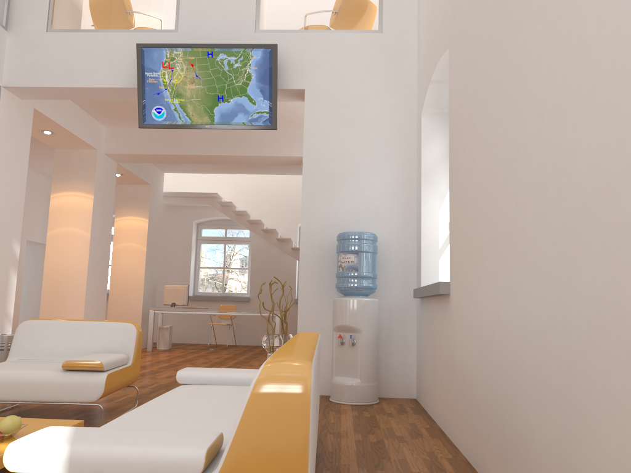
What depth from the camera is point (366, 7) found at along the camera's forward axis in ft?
18.4

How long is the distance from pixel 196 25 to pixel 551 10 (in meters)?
4.49

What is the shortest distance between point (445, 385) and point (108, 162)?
646 cm

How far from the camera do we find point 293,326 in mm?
11532

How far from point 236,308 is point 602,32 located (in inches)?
418

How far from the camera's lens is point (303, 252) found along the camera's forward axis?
5281mm

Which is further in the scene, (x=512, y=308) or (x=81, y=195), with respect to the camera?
(x=81, y=195)

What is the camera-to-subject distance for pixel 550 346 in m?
1.84

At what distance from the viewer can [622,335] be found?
4.52 ft

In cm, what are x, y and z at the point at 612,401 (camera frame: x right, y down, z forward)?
(77, 43, 142)

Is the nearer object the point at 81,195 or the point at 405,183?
the point at 405,183

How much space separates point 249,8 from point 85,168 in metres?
3.71

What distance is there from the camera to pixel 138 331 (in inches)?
165

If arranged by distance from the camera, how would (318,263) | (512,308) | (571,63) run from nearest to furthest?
(571,63), (512,308), (318,263)

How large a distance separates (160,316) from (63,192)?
3395 millimetres

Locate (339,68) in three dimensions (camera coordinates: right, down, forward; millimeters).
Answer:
(246, -1694, 5513)

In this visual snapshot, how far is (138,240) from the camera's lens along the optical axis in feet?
32.7

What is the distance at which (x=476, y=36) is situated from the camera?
299 cm

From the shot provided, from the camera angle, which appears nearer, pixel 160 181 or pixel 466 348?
pixel 466 348

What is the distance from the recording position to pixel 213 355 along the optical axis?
29.1ft

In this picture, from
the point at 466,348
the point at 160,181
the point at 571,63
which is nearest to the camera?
the point at 571,63

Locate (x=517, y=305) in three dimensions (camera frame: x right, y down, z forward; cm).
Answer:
(81, 28, 219)

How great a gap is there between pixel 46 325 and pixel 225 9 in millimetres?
3563
